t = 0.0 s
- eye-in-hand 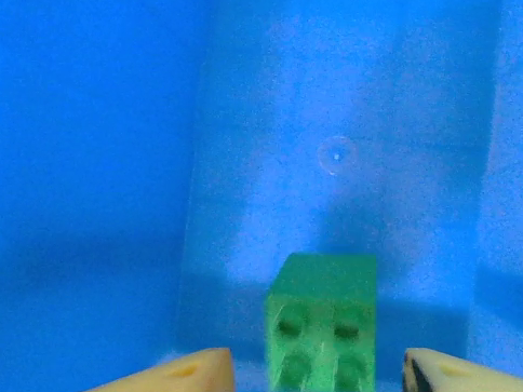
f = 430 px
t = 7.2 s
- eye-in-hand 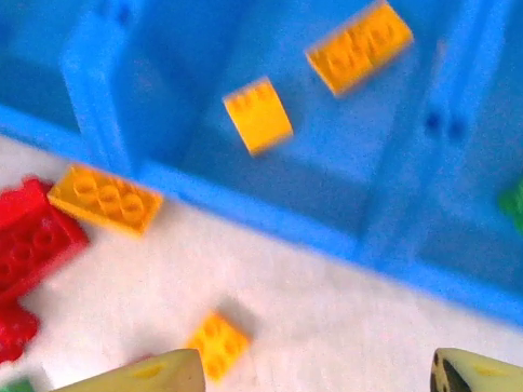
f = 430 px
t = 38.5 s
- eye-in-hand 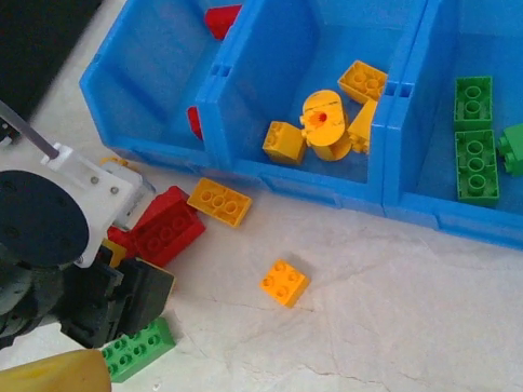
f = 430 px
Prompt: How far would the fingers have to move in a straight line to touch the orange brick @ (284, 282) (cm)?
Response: That's about 27.9 cm.

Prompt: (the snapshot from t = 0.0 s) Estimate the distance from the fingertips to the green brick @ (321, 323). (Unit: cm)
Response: Around 1.8 cm, I'd say.

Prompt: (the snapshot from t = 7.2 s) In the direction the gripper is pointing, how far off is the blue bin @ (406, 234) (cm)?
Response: 9.9 cm or so.

